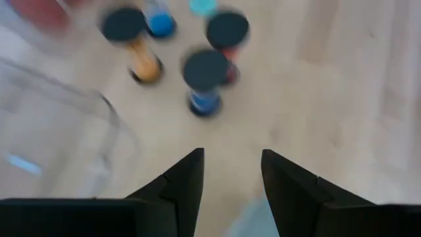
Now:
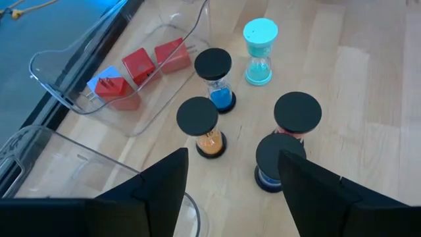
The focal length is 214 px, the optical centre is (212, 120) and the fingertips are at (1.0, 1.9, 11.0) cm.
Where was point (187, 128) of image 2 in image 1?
[113, 36]
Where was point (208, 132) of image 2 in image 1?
[137, 45]
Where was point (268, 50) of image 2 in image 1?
out of view
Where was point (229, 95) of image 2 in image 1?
[168, 19]
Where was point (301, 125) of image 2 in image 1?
[229, 39]
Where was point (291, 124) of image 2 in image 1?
[220, 38]
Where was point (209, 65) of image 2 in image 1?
out of view
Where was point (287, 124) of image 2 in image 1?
[216, 39]
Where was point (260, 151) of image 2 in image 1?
[187, 68]
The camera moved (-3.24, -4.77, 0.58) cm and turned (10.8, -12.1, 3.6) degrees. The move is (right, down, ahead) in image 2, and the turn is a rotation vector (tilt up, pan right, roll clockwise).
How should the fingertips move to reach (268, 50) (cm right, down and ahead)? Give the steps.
In image 1: out of view, so can't triangulate
Estimated depth: about 28.4 cm
Right of the camera = (x - centre x) * depth / focal length = (268 - 212) * 28.4 / 214 = 7.4 cm
Down from the camera = (y - centre y) * depth / focal length = (50 - 120) * 28.4 / 214 = -9.3 cm
Offset = (right, down, depth) - fingertips = (7.4, -9.3, 28.4) - (1.0, 1.9, 11.0) = (6.4, -11.2, 17.4) cm
Between the fingers? no
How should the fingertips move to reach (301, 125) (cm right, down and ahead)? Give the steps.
In image 1: (229, 39)
Lens distortion: small
Corrected for the turn = (229, 39) rotated by (-10.8, 12.1, -3.6) degrees = (270, 78)
Disparity in y = 78 - 125 = -47 px
Pixels from centre = 78 - 120 = -42 px
Depth = (focal length * move down - pixels from centre * move ahead) / disparity = (214 * (-4.77) - (-42) * 0.58) / (-47) = (-1020.78 - (-24.36)) / (-47) = -996.42 / (-47) = 21.2 cm
Right of the camera = (x - centre x) * depth / focal length = (301 - 212) * 21.2 / 214 = 8.8 cm
Down from the camera = (y - centre y) * depth / focal length = (125 - 120) * 21.2 / 214 = 0.5 cm
Offset = (right, down, depth) - fingertips = (8.8, 0.5, 21.2) - (1.0, 1.9, 11.0) = (7.8, -1.4, 10.2) cm
Between the fingers? no
